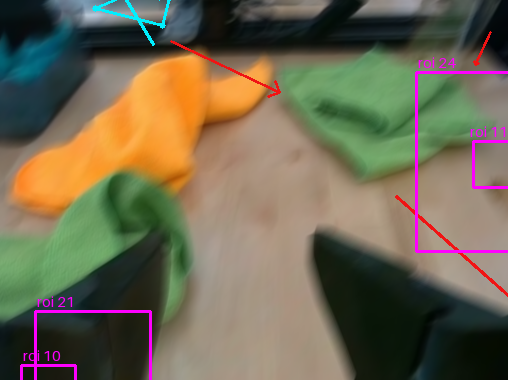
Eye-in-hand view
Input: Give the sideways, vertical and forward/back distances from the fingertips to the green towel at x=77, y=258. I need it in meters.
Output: 0.096 metres to the left, 0.062 metres down, 0.100 metres forward
